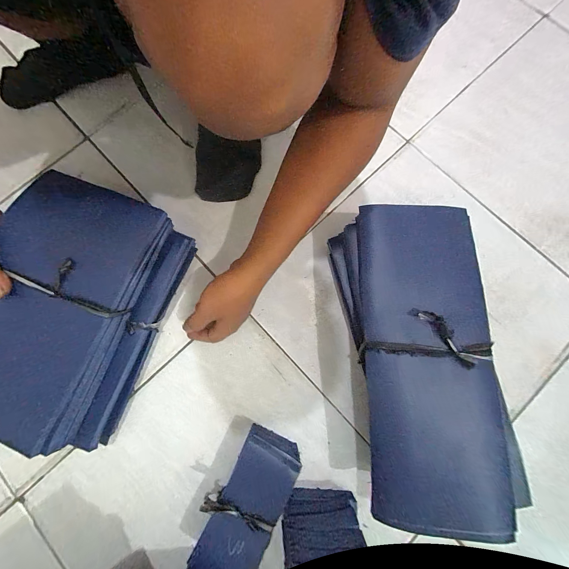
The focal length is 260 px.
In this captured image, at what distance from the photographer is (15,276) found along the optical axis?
0.304 m

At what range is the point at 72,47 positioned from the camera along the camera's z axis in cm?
43.8

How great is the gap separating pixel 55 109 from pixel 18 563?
0.702 meters

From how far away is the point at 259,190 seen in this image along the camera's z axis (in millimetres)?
436

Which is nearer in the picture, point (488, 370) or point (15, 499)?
point (488, 370)

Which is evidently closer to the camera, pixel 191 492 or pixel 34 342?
pixel 34 342

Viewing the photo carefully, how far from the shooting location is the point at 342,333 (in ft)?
1.285

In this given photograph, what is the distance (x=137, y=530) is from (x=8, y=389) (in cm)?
24.4

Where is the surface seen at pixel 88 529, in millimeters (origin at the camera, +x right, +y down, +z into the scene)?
(-258, 323, 342)

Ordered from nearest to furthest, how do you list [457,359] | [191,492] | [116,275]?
[457,359], [116,275], [191,492]

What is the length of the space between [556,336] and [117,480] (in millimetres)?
658

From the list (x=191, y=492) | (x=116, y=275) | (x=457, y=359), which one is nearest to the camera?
(x=457, y=359)

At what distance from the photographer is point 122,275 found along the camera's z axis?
321mm

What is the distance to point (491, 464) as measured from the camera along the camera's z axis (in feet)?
0.876

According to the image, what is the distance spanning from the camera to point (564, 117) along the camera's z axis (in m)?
0.545

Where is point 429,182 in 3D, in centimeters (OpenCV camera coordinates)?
(24.1, -17.0, 43.3)

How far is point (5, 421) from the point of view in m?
0.290

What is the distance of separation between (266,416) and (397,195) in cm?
40.4

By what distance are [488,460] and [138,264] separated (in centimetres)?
44.8

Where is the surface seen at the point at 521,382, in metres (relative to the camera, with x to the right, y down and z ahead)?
(0.359, 0.149, 0.394)

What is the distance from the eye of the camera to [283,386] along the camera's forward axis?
380 millimetres

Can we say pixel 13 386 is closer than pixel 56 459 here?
Yes

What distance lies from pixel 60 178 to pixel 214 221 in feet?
0.668
